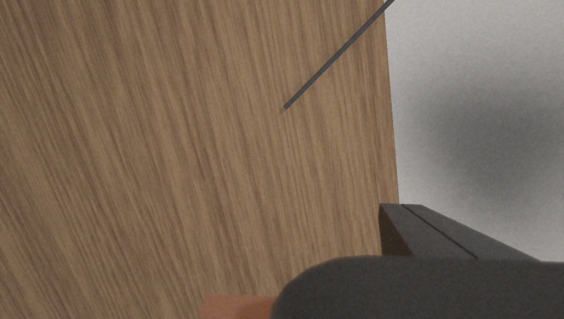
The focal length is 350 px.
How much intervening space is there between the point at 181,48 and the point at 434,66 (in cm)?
17.0

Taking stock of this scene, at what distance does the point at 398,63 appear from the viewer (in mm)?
232

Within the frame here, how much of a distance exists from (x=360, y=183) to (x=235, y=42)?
0.446 ft

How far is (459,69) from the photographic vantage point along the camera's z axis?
23.2 cm

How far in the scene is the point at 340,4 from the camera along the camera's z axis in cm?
22.1

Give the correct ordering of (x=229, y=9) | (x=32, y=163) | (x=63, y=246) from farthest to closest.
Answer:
(x=63, y=246) → (x=32, y=163) → (x=229, y=9)

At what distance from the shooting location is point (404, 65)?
23.2 cm

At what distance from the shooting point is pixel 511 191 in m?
0.260

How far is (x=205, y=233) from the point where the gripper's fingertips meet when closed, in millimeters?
208

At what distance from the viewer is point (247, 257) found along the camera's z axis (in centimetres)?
28.8

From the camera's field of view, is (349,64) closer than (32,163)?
Yes

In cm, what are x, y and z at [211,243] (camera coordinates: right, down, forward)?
(-5.8, 6.9, 28.5)

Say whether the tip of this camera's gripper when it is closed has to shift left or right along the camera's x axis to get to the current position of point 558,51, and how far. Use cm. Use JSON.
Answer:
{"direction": "right", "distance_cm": 14.5}

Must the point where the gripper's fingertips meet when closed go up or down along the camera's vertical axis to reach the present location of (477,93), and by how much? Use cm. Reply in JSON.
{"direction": "up", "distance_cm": 6.0}

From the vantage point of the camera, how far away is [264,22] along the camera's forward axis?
0.227 metres

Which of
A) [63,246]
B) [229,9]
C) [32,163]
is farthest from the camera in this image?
[63,246]

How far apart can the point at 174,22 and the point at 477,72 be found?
0.668 feet

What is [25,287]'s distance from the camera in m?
0.307

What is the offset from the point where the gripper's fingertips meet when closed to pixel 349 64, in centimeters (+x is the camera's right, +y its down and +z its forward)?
(1.1, -7.9, 13.0)

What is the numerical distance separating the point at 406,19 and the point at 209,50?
5.12 inches

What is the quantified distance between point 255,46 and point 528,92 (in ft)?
0.612

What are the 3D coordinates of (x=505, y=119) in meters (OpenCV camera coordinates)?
(0.156, -0.028, 0.242)

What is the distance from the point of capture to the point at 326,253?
28.4 centimetres

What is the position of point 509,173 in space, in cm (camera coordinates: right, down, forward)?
(16.7, 1.0, 25.5)

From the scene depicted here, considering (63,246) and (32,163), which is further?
(63,246)

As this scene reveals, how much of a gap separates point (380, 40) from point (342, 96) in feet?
0.142
